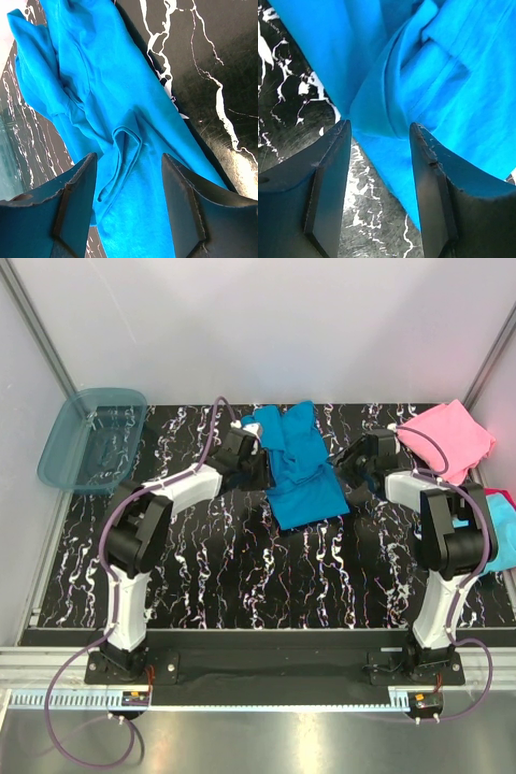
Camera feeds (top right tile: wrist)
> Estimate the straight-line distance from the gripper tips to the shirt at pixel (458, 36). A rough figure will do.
7 centimeters
